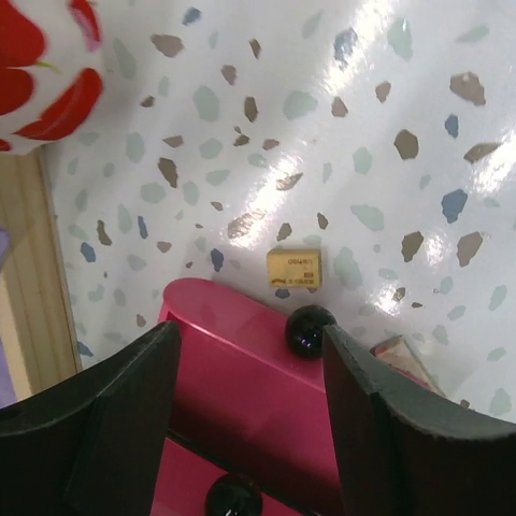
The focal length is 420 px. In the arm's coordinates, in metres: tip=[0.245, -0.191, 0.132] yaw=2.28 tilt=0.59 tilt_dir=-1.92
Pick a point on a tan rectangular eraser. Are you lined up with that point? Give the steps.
Tan rectangular eraser: at (294, 268)
Spot straight below the gripper: (318, 239)
Offset right in the image ≈ -0.012 m
Offset up in the image ≈ -0.016 m
Image right, in the arm's axes = (cos(yaw), sin(yaw)) = (cos(2.28), sin(2.28)) = (-0.651, 0.759)
Image up, in the arm's axes = (-sin(yaw), cos(yaw)) = (-0.759, -0.651)
Move = offset right × image right + offset up × image up = -0.012 × (-0.651, 0.759) + (-0.016) × (-0.759, -0.651) = (0.020, 0.001) m
Target = tip + move = (0.245, -0.191) + (0.020, 0.001) = (0.265, -0.190) m
Distance to move = √(0.020² + 0.001²) = 0.02002 m
Lined up (within 0.02 m)? 0.02002 ≥ 0.02, so no
